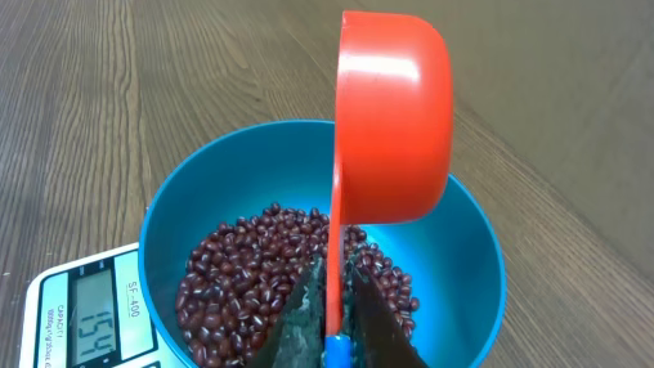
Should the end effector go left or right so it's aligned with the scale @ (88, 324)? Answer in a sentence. The side of the gripper that the scale @ (88, 324) is on is the left.
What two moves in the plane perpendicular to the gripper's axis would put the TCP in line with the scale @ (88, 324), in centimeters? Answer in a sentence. To center the scale @ (88, 324) on the tool axis, the gripper moves 14.1 cm left and 11.7 cm down.
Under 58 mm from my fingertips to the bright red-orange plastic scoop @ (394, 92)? yes
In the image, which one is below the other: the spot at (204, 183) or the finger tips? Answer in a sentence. In the image, the finger tips are below the spot at (204, 183).
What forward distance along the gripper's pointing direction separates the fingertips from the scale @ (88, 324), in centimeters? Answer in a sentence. Along where the gripper points, the separation between its tips and the scale @ (88, 324) is 8.9 cm.
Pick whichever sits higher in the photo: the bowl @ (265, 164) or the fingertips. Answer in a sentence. In the photo, the bowl @ (265, 164) appears higher than the fingertips.
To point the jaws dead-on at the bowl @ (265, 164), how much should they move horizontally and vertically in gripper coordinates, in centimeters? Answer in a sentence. To center the bowl @ (265, 164) on the tool axis, the gripper moves 5.2 cm left and 5.5 cm down.
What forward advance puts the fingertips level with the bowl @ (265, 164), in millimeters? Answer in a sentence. Only counting the approach direction, the bowl @ (265, 164) is forward of the fingertip plane by 159 mm.
